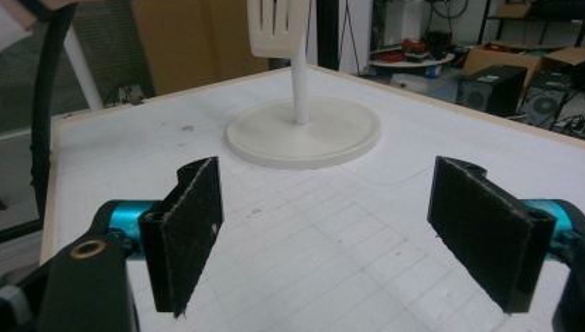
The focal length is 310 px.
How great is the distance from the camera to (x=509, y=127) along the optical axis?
0.39 m

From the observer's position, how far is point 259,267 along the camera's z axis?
8.93 inches

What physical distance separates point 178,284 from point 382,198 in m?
0.24

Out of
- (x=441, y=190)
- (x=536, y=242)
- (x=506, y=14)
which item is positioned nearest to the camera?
(x=536, y=242)

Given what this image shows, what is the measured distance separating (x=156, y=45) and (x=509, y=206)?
181.2cm

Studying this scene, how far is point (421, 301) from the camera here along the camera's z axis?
0.19 meters

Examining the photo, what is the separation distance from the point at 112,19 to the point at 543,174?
92.98 inches

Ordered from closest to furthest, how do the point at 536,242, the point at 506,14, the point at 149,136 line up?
the point at 536,242 < the point at 149,136 < the point at 506,14

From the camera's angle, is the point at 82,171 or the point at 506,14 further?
the point at 506,14

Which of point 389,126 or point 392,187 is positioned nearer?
point 392,187

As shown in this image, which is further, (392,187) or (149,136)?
(149,136)

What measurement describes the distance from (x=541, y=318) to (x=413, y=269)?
2.90 inches

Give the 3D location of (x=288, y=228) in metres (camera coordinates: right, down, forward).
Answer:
(-0.003, 0.053, 0.261)

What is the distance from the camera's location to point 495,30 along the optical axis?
9.349 feet

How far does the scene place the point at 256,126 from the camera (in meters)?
0.42

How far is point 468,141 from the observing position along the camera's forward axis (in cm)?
36.7

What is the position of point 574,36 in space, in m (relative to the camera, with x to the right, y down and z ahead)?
(2.289, -1.055, 2.470)

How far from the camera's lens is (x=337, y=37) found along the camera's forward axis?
4.691ft

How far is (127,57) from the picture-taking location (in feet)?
6.82

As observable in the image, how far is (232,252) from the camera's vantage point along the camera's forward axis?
0.792 feet

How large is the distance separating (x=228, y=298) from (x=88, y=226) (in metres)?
0.17

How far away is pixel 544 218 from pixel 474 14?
3.55 metres

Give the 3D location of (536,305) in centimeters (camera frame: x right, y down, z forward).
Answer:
(14.9, 8.6, 18.6)
